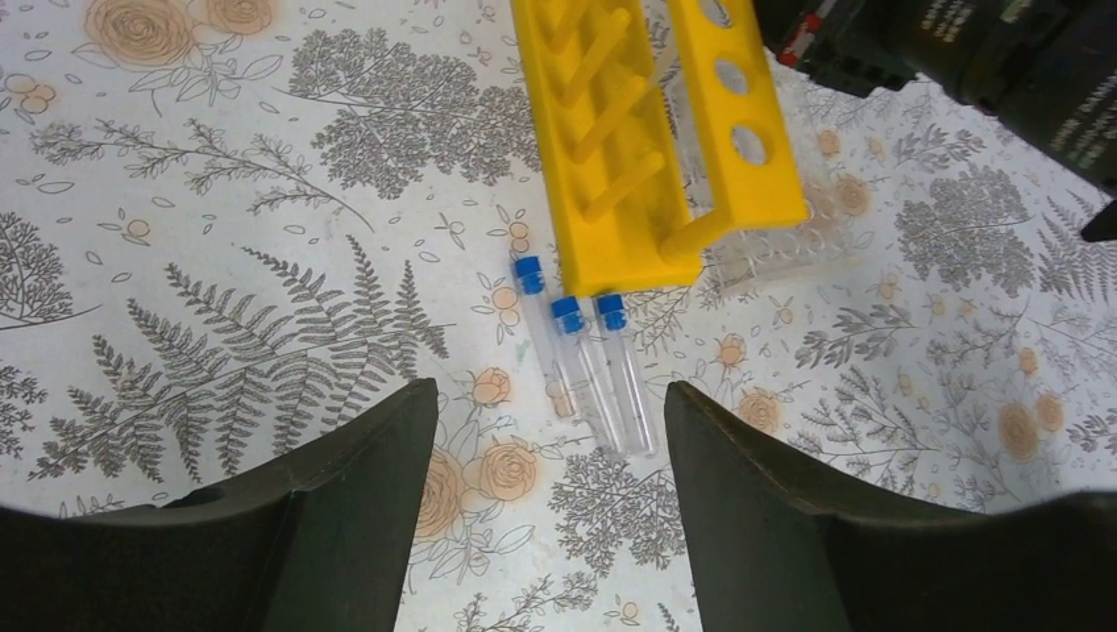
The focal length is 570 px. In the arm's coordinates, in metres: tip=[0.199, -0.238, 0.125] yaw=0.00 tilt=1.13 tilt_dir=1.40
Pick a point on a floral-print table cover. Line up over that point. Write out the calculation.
Floral-print table cover: pixel (273, 213)
Spot straight below the gripper: (463, 419)
Offset right in the image ≈ -0.089 m
Offset up in the image ≈ 0.087 m
Image right, in the arm's axes = (cos(yaw), sin(yaw)) = (cos(0.00), sin(0.00)) = (1.000, 0.000)
Image up, in the arm's axes = (-sin(yaw), cos(yaw)) = (0.000, 1.000)
Move = offset right × image right + offset up × image up = -0.089 × (1.000, 0.000) + 0.087 × (0.000, 1.000) = (-0.089, 0.087) m
Target = tip + move = (0.199, -0.238) + (-0.089, 0.087) = (0.110, -0.151) m
Length of the move = √((-0.089)² + 0.087²) = 0.124 m
Lined up already (within 0.02 m)? 0.124 ≥ 0.02, so no
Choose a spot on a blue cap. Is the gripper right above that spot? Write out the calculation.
Blue cap: pixel (610, 306)
Spot straight below the gripper: (463, 419)
Offset right in the image ≈ 0.070 m
Offset up in the image ≈ 0.058 m
Image right, in the arm's axes = (cos(yaw), sin(yaw)) = (cos(0.00), sin(0.00)) = (1.000, 0.000)
Image up, in the arm's axes = (-sin(yaw), cos(yaw)) = (0.000, 1.000)
Move = offset right × image right + offset up × image up = 0.070 × (1.000, 0.000) + 0.058 × (0.000, 1.000) = (0.070, 0.058) m
Target = tip + move = (0.199, -0.238) + (0.070, 0.058) = (0.269, -0.180) m
Length of the move = √(0.070² + 0.058²) = 0.091 m
Lined up (within 0.02 m)? 0.091 ≥ 0.02, so no
